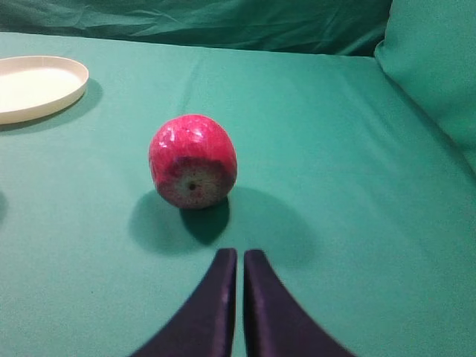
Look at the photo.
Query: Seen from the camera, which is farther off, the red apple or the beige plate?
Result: the beige plate
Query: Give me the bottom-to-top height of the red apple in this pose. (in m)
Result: 0.078 meters
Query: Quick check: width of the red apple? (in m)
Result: 0.072 meters
